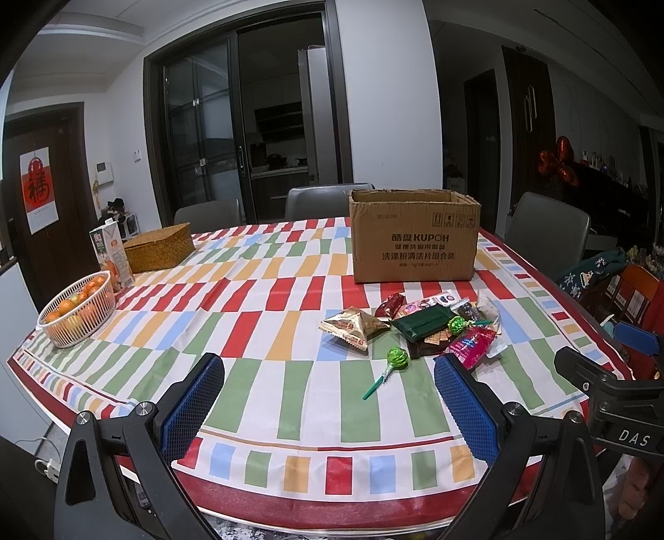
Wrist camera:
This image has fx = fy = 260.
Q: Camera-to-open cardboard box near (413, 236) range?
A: The open cardboard box near (413, 236) appears at a camera distance of 40.9 centimetres.
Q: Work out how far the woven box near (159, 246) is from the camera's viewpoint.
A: Relative to the camera, the woven box near (159, 246) sits at a depth of 60.8 centimetres.
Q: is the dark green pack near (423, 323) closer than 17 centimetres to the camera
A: no
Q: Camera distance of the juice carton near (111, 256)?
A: The distance from the camera to the juice carton near (111, 256) is 50.3 centimetres.
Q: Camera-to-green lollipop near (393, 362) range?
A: The camera sees the green lollipop near (393, 362) at a depth of 27.7 centimetres.
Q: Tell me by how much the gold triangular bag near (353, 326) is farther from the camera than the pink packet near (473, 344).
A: From the viewpoint, the gold triangular bag near (353, 326) is farther than the pink packet near (473, 344) by approximately 6.4 centimetres.
